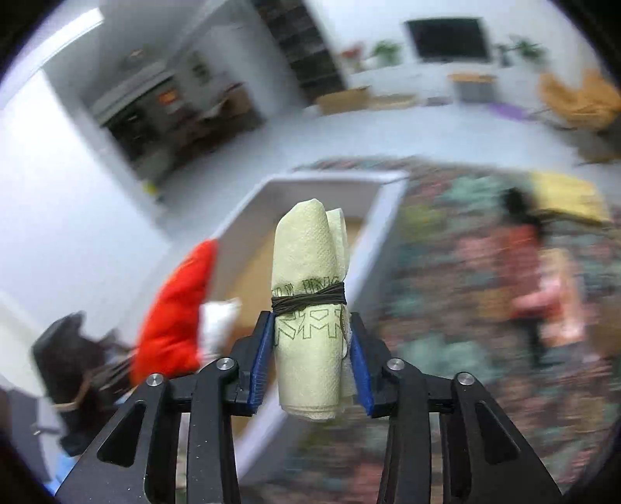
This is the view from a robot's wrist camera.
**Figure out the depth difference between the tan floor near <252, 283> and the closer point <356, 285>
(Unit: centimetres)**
21 cm

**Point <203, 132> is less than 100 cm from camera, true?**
no

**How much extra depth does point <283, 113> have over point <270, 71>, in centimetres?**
59 cm

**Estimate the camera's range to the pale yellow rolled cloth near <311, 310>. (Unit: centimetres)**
11 cm

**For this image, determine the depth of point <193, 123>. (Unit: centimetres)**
355 cm

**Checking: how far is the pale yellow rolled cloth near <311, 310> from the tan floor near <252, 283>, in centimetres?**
37 cm

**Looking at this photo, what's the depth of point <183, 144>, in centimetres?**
370 cm

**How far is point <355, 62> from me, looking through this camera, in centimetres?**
210 cm

